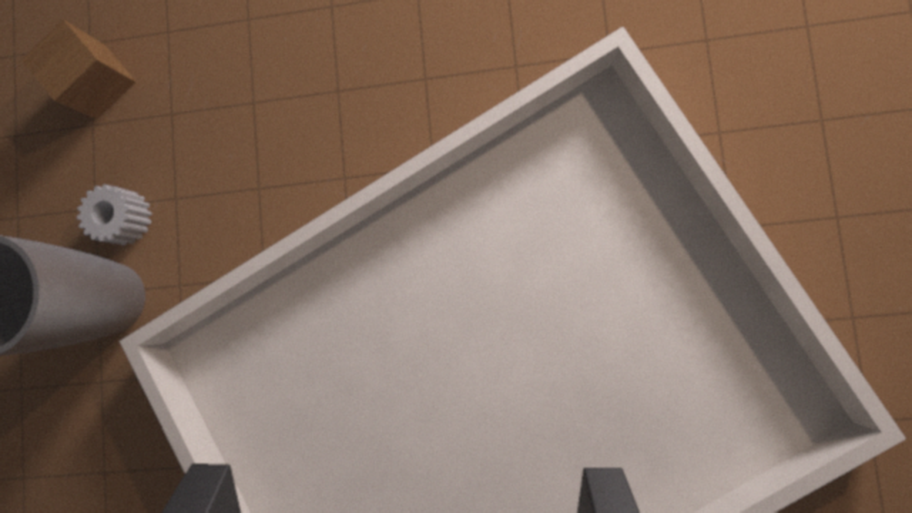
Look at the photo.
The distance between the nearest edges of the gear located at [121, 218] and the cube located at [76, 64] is 5 centimeters.
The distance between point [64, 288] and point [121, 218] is 6 centimeters.
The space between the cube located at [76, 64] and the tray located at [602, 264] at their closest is 13 centimeters.
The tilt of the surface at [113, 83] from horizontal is 90°.
